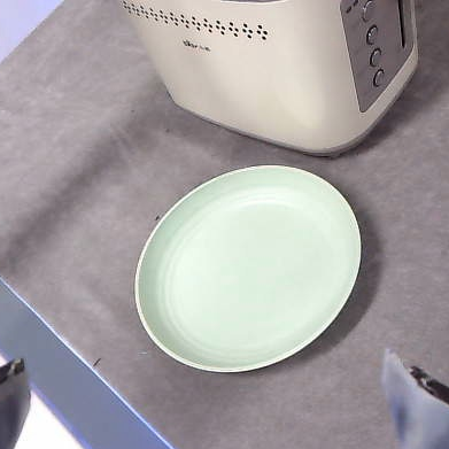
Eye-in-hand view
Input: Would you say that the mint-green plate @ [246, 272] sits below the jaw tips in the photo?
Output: No
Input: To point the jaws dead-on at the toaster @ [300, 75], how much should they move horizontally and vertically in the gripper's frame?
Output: Right 2.7 inches and up 2.8 inches
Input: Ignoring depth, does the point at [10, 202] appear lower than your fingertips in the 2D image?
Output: No
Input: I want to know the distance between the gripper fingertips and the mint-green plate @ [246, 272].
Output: Roughly 12.6 inches
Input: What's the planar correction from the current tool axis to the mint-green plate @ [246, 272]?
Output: Right 1.2 inches and down 3.5 inches
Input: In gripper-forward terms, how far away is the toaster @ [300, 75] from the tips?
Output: Roughly 12.2 inches
